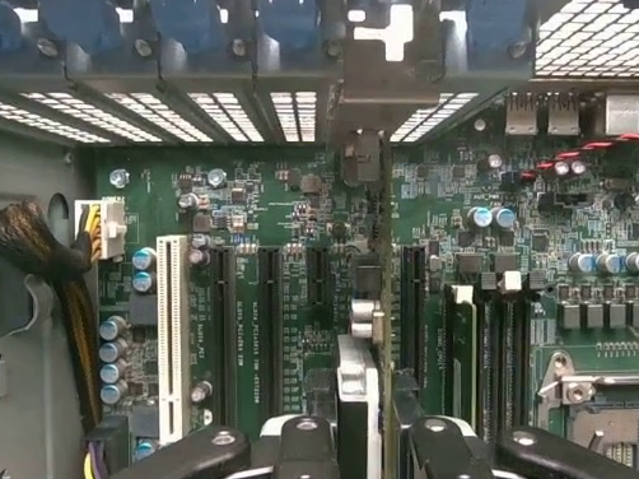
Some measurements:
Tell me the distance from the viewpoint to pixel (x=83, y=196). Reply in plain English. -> 21.7 centimetres, roughly.
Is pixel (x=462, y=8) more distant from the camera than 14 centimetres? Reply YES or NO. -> NO
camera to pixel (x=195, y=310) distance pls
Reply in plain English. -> It's roughly 21.9 centimetres from the lens.
